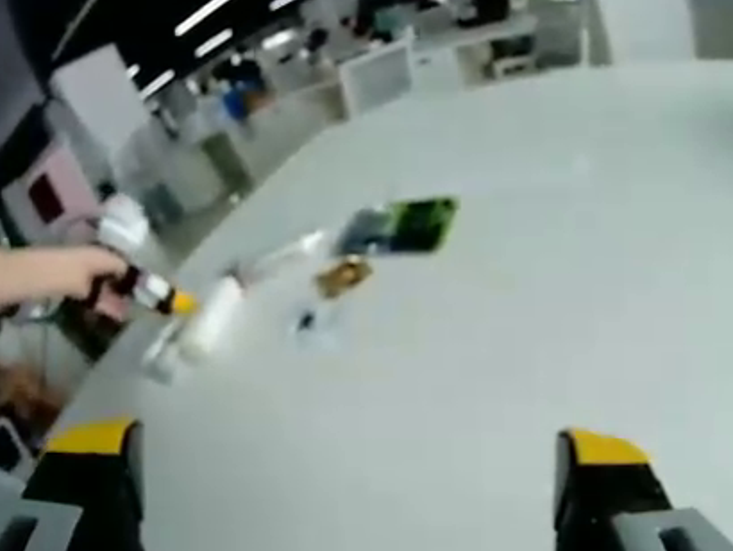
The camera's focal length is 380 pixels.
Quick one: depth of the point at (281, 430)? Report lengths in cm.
30.9
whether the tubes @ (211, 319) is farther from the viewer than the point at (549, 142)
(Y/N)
N
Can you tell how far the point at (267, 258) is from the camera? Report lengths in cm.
52.3
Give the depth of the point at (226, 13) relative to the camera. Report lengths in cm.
378.5
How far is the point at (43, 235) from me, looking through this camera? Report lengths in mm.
734
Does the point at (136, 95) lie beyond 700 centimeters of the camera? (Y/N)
N
